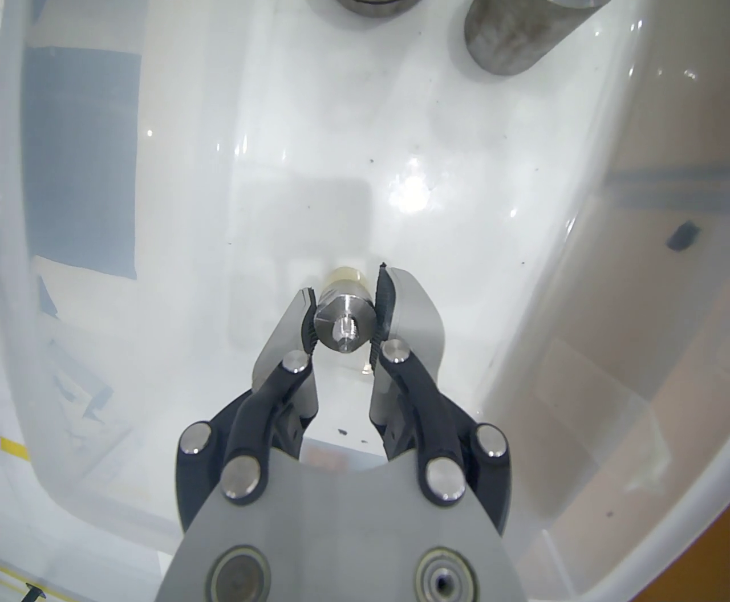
Operator: which of the spot at <357, 234> and the spot at <568, 28> does the camera see from farther away
Robot: spot at <357, 234>
Operator: What is the depth value of the spot at <341, 89>? Measure in millimetres. Just the number.
Robot: 122
Operator: What depth does the camera see the spot at <622, 297> at? Measure in millimetres. Just the number.
Robot: 100
Operator: whats closer to the camera the spot at <414, 314> or the spot at <431, 382>
Robot: spot at <431, 382>
Operator: Camera distance of the spot at <540, 432>? Measure in millimetres. Just the number.
Robot: 126
Operator: Between the spot at <568, 28> and the spot at <431, 382>, how far is it? Measure in millimetres. Just the number.
Robot: 121
